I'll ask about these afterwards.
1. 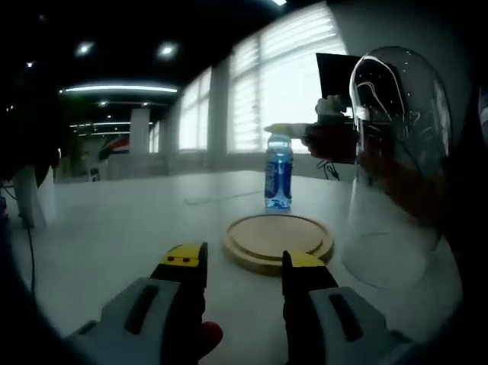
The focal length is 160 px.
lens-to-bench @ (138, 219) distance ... 30.0 cm
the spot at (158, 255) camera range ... 18.5 cm
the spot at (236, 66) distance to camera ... 209.4 cm
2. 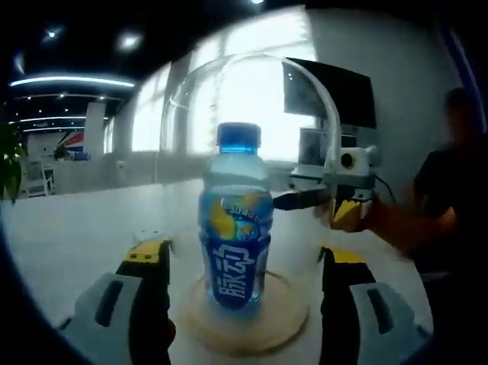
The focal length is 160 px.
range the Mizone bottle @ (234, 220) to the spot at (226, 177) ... 3.2 cm
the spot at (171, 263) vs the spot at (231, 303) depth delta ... 12.3 cm
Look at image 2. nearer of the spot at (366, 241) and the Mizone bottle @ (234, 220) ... the Mizone bottle @ (234, 220)
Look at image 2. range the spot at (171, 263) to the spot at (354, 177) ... 35.8 cm
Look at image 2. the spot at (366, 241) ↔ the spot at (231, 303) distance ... 38.3 cm
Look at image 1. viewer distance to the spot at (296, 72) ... 144.0 cm
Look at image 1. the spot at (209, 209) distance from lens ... 40.8 cm
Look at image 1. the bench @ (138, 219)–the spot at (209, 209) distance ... 18.7 cm
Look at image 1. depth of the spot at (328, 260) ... 17.8 cm
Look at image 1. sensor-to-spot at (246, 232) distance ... 24.4 cm
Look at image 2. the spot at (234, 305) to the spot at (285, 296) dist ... 8.1 cm
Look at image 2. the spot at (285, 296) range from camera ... 17.4 cm
